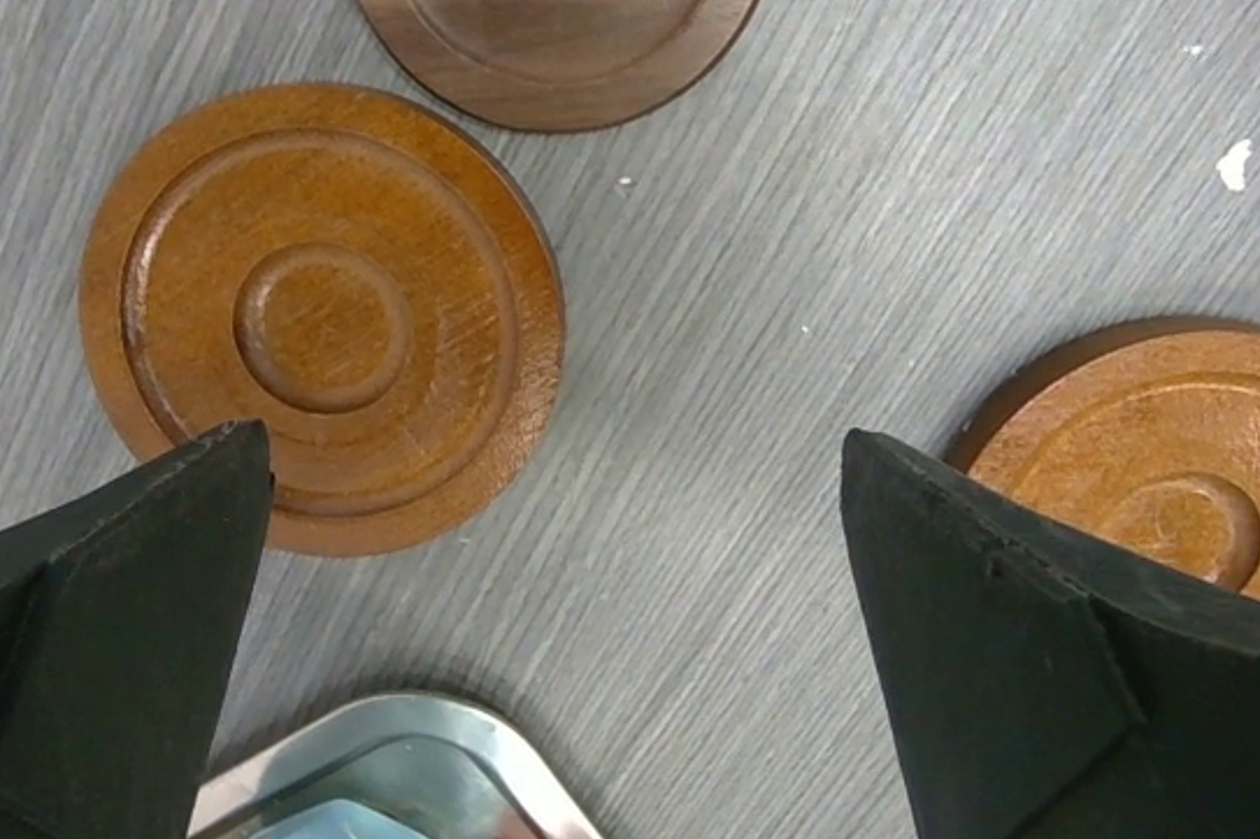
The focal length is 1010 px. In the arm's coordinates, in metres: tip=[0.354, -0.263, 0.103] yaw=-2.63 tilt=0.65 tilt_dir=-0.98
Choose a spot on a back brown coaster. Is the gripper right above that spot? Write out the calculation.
Back brown coaster: pixel (1182, 435)
Going straight down, the gripper lands at: (581, 323)
Error right in the picture ≈ 0.134 m
Error up in the picture ≈ -0.023 m
Picture right, in the arm's axes = (cos(yaw), sin(yaw)) = (cos(-2.63), sin(-2.63)) = (-0.872, -0.490)
Picture up, in the arm's axes = (-sin(yaw), cos(yaw)) = (0.490, -0.872)
Move = error right × picture right + error up × picture up = 0.134 × (-0.872, -0.490) + (-0.023) × (0.490, -0.872) = (-0.128, -0.046) m
New position = tip + move = (0.354, -0.263) + (-0.128, -0.046) = (0.226, -0.309) m
Length of the move = √((-0.128)² + (-0.046)²) = 0.136 m
Lined up (within 0.02 m)? 0.136 ≥ 0.02, so no
